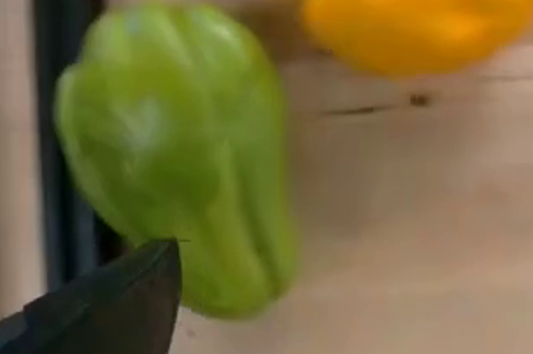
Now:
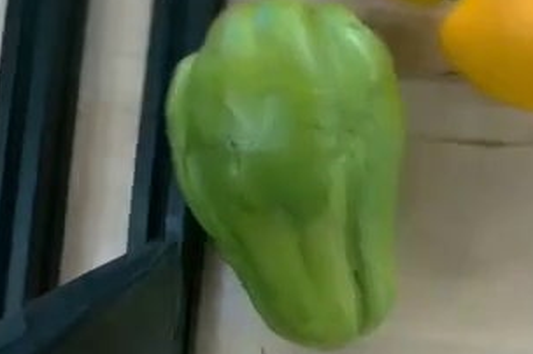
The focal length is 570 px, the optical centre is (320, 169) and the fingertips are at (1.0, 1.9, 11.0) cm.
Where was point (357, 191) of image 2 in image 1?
[245, 172]
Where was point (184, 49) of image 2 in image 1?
[65, 62]
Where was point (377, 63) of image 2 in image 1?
[247, 53]
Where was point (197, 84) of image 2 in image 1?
[82, 94]
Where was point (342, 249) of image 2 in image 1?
[240, 227]
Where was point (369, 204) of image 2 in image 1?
[258, 182]
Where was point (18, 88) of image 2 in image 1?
out of view
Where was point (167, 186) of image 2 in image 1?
[72, 193]
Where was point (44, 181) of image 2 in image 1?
out of view
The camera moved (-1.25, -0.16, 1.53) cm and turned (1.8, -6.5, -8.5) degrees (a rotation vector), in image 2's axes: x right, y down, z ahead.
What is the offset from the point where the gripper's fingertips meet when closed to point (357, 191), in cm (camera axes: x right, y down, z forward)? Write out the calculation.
Same point in image 1: (245, 172)
Lens distortion: small
Corrected for the turn = (245, 172) rotated by (-1.8, 6.5, 8.5) degrees = (309, 184)
Disparity in x = 309 − 357 = -48 px
Pixels from centre = 309 − 320 = -11 px
Depth = (focal length × move right − pixels from centre × move ahead) / disparity = (570 × (-1.25) − (-11) × 1.53) / (-48) = (-712.5 − (-16.83)) / (-48) = -695.67 / (-48) = 14.5 cm
Right of the camera = (x − centre x) × depth / focal length = (357 − 320) × 14.5 / 570 = 0.9 cm
Down from the camera = (y − centre y) × depth / focal length = (191 − 169) × 14.5 / 570 = 0.6 cm
Offset = (right, down, depth) − fingertips = (0.9, 0.6, 14.5) − (1.0, 1.9, 11.0) = (-0.1, -1.3, 3.5) cm
Would the fingertips close on that exact spot? no
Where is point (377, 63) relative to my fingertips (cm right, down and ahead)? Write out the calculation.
Same point in image 1: (247, 53)
Lens distortion: small
Corrected for the turn = (247, 53) rotated by (-1.8, 6.5, 8.5) degrees = (328, 68)
Disparity in x = 328 − 377 = -49 px
Pixels from centre = 328 − 320 = 8 px
Depth = (focal length × move right − pixels from centre × move ahead) / disparity = (570 × (-1.25) − 8 × 1.53) / (-49) = (-712.5 − 12.24) / (-49) = -724.74 / (-49) = 14.8 cm
Right of the camera = (x − centre x) × depth / focal length = (377 − 320) × 14.8 / 570 = 1.5 cm
Down from the camera = (y − centre y) × depth / focal length = (63 − 169) × 14.8 / 570 = -2.8 cm
Offset = (right, down, depth) − fingertips = (1.5, -2.8, 14.8) − (1.0, 1.9, 11.0) = (0.5, -4.7, 3.8) cm
Would the fingertips close on that exact spot? no
